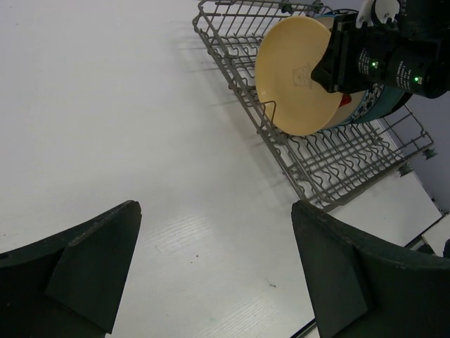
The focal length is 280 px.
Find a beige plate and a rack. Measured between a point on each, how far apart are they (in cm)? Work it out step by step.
Beige plate: at (292, 48), depth ≈ 45.2 cm
Rack: at (330, 165), depth ≈ 57.4 cm
Offset across the image ≈ 21.9 cm
Depth offset = 57.4 - 45.2 = 12.2 cm
Distance = √(offset across the image² + depth offset²) = √(21.9² + 12.2²) = 25.1 cm
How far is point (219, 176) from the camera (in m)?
0.456
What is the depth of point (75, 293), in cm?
8.7
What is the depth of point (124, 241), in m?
0.127
